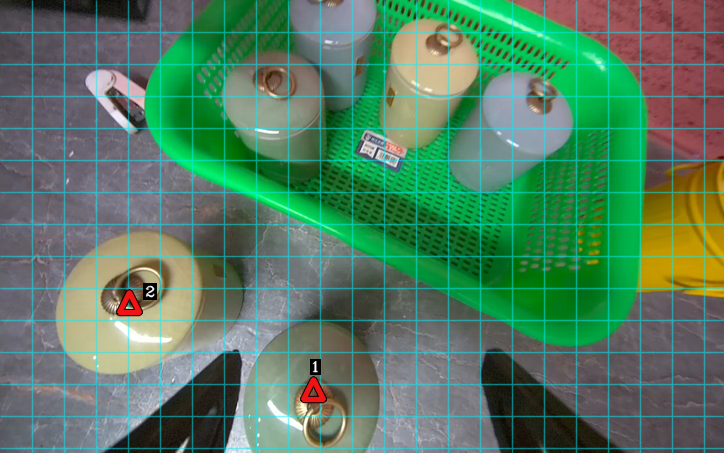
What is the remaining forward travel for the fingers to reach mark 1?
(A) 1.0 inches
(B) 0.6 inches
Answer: A
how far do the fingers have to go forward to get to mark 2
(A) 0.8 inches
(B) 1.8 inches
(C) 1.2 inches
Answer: B
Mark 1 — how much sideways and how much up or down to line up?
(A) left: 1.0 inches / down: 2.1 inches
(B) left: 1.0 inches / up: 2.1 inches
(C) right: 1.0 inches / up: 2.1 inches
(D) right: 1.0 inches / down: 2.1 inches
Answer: A
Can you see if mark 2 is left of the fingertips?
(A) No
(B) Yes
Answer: B
